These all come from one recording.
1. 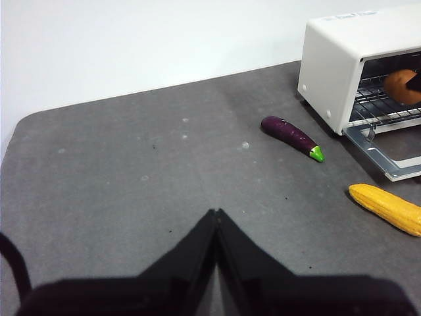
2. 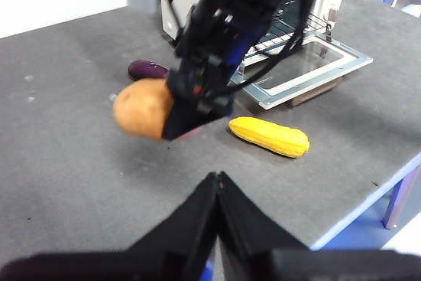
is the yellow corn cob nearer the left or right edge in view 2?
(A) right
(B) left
A
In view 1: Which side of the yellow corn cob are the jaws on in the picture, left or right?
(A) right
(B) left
B
